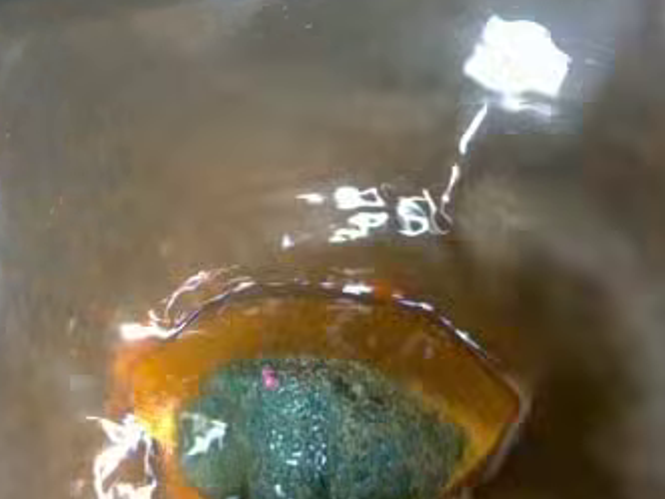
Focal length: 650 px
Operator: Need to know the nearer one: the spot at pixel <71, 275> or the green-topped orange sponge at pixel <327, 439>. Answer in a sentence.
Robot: The green-topped orange sponge at pixel <327, 439> is closer to the camera.
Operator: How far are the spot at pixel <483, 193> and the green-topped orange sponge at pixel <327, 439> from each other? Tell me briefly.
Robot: Around 0.038m.
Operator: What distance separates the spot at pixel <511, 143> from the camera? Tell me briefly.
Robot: About 0.086m.
